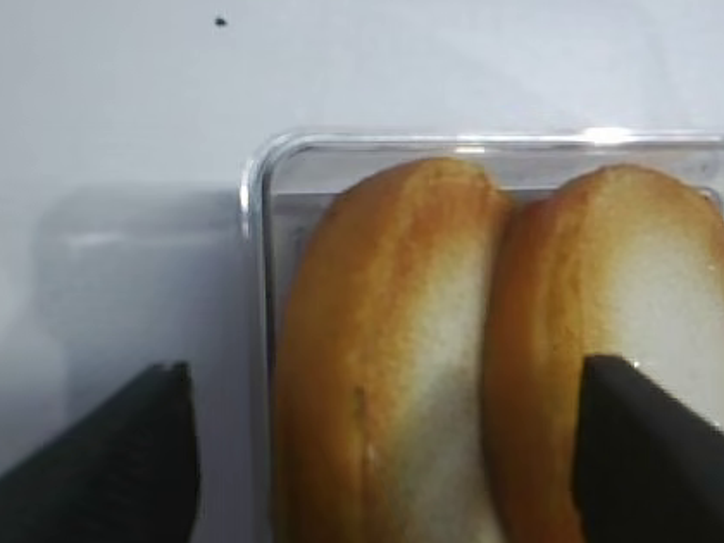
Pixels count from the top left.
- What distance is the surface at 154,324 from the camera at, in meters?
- 0.173 m
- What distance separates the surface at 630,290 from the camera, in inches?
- 5.4 in
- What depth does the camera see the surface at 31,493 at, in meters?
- 0.083 m
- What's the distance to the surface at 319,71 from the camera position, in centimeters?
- 18.2 cm
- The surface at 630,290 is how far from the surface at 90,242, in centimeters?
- 10.3 cm
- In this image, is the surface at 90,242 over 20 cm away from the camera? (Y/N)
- N
